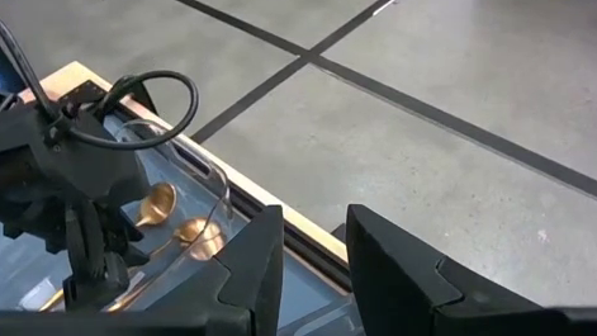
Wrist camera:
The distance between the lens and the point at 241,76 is 1.99 metres.
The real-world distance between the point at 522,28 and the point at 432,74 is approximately 0.57 metres.
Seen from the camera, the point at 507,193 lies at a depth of 1.45 metres.
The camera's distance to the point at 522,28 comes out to 2.03 metres.
